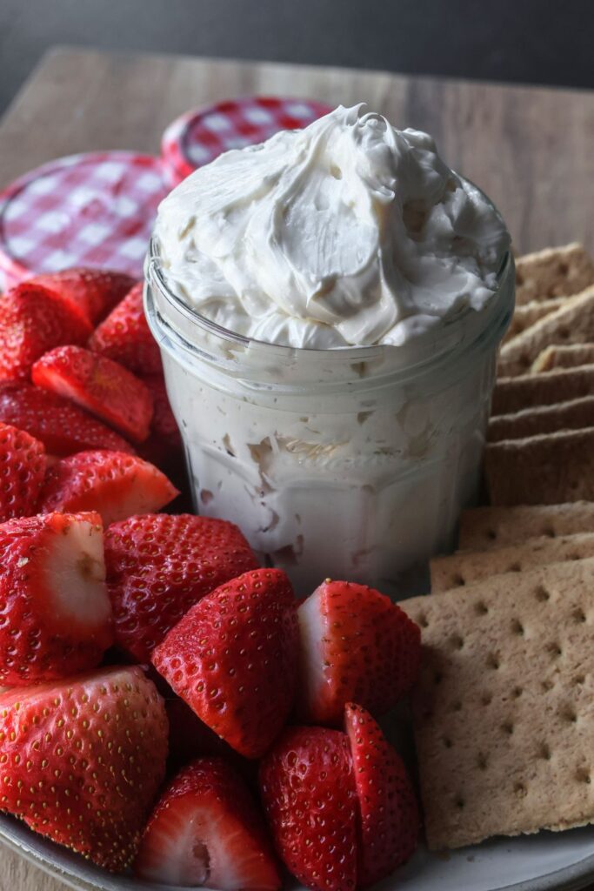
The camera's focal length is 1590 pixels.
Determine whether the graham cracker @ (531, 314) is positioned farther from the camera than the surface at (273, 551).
Yes
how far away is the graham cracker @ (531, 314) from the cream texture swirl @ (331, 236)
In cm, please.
Around 11.1 cm
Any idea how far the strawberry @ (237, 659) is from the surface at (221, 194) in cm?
Around 9.5 cm
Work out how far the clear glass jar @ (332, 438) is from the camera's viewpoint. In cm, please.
Around 32.0 cm
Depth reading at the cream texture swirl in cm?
Around 31.0 cm
